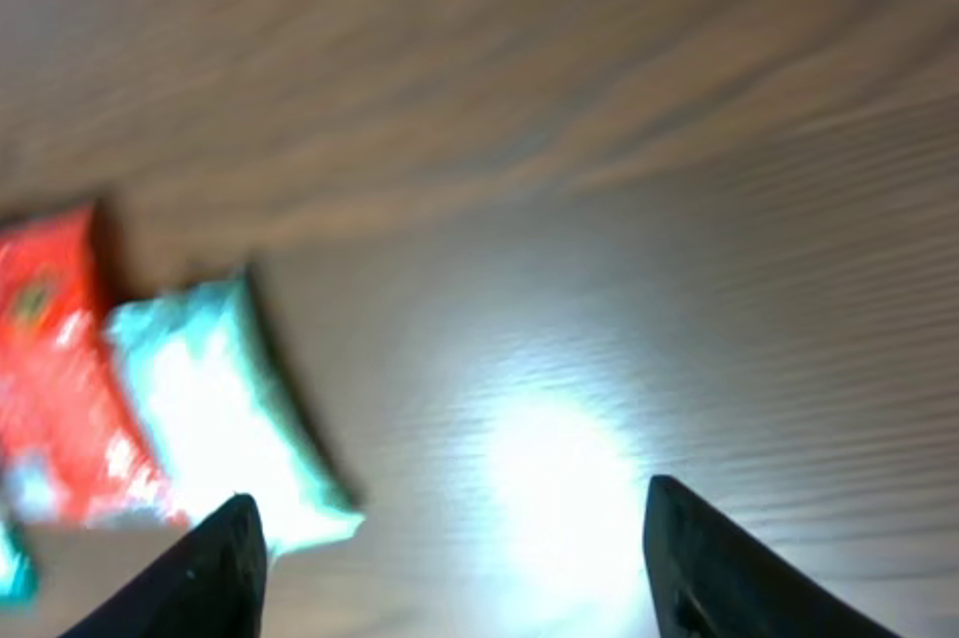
Operator: Which side, right or left, should the arm veer to deliberately nudge the red snack bag near (11, 289)?
Robot: left
Operator: Which side of the wipes packet near (212, 402) is its far side from the gripper, left or right, as the camera sees it?
Robot: left
